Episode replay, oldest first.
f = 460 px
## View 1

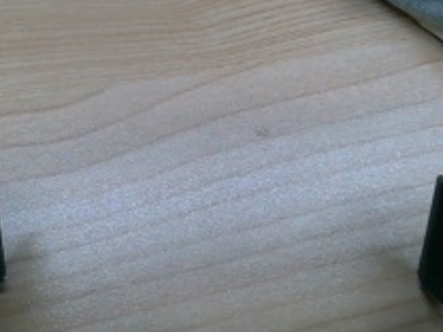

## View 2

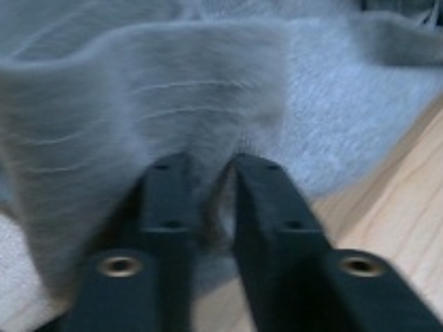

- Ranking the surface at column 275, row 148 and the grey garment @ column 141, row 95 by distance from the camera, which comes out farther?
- The surface at column 275, row 148
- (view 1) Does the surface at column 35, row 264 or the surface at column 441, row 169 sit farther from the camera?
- The surface at column 441, row 169
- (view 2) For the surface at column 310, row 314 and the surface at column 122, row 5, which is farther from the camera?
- The surface at column 122, row 5
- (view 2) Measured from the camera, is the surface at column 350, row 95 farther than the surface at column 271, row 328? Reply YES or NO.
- YES
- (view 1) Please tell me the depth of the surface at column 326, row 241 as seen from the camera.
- 10.5 cm
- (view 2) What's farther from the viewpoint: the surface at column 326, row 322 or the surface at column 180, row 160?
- The surface at column 180, row 160
